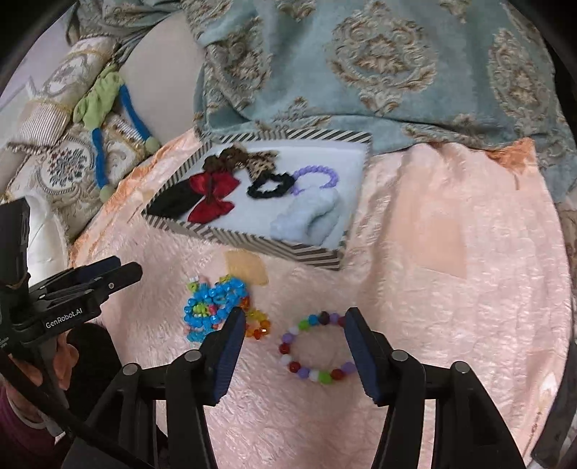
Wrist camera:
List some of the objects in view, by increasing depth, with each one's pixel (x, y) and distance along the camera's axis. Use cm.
colorful beaded bracelet: [323, 376]; 14.8 cm
striped box: [314, 256]; 20.3 cm
light blue scrunchie: [313, 214]; 20.8 cm
colorful beaded bracelet: [207, 307]; 20.8 cm
black hair tie: [287, 181]; 27.9 cm
purple hair tie: [334, 178]; 28.0 cm
red bow: [215, 186]; 31.3 cm
leopard print scrunchie: [236, 157]; 33.8 cm

